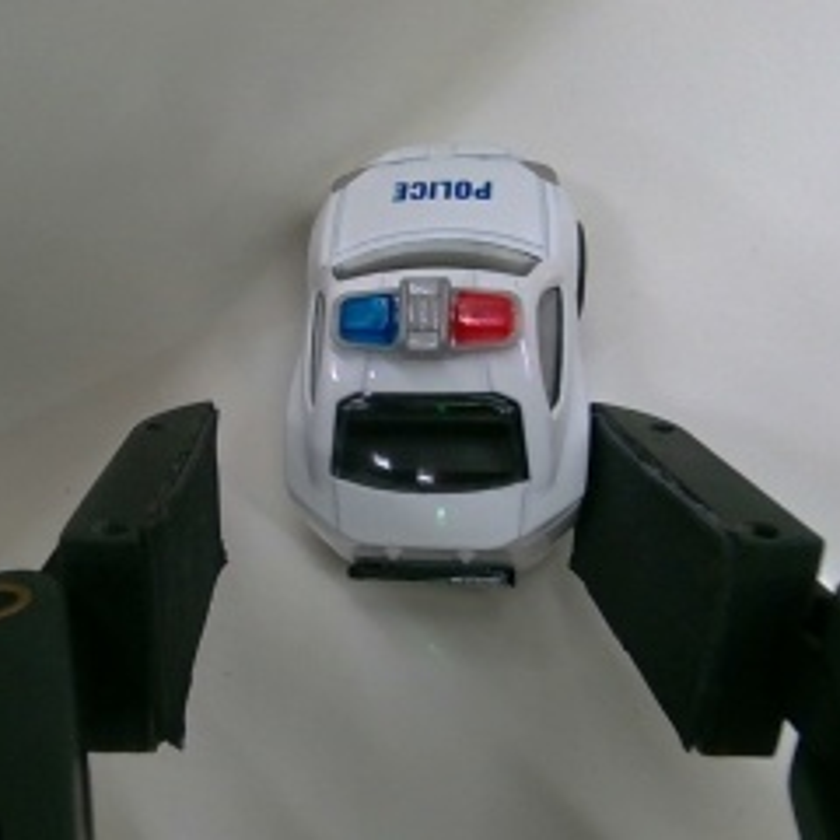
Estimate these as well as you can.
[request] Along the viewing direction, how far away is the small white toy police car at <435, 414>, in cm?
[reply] 9.2 cm.
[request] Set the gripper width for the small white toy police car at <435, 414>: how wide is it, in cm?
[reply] 3.5 cm.
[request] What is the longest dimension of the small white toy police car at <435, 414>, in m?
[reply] 0.057 m.
